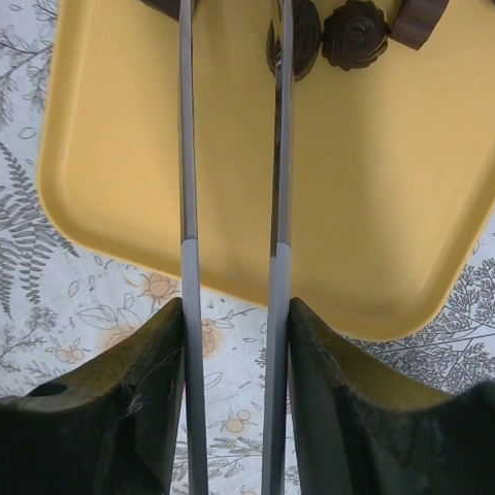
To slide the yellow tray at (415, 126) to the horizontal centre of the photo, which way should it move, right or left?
left
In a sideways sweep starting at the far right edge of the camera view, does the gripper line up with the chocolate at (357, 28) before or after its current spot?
before
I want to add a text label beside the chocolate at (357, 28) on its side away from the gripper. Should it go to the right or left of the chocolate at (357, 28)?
right
